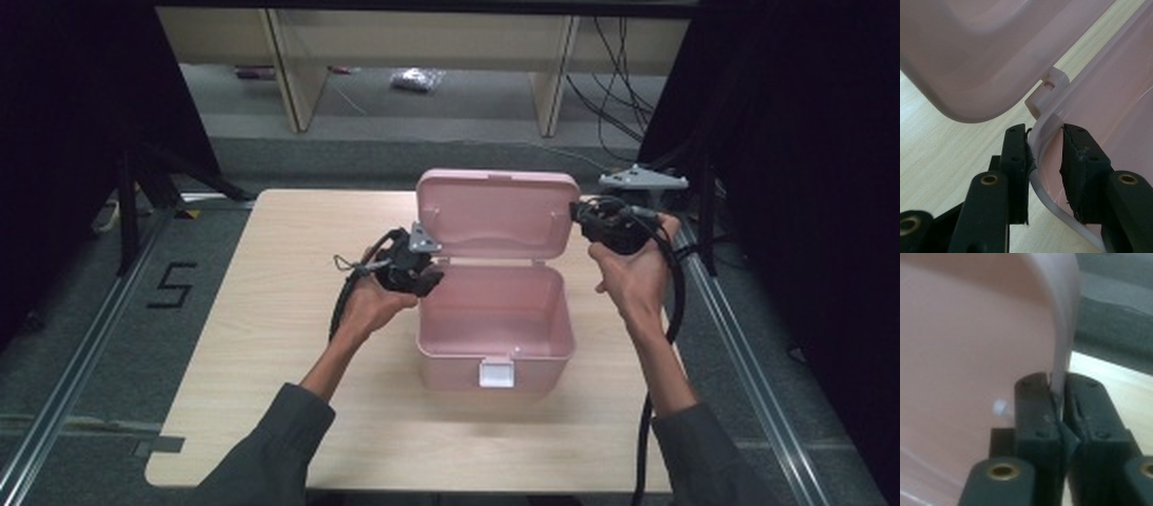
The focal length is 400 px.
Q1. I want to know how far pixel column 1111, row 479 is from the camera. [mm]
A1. It's 76 mm away.

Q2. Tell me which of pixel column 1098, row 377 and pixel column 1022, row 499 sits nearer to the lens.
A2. Pixel column 1022, row 499 is closer.

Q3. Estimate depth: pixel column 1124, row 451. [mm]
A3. It's roughly 76 mm from the lens.

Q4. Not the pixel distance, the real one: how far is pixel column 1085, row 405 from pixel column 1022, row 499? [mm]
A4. They're about 33 mm apart.

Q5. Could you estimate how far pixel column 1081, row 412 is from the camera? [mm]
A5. 88 mm.

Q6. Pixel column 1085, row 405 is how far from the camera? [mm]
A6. 90 mm from the camera.

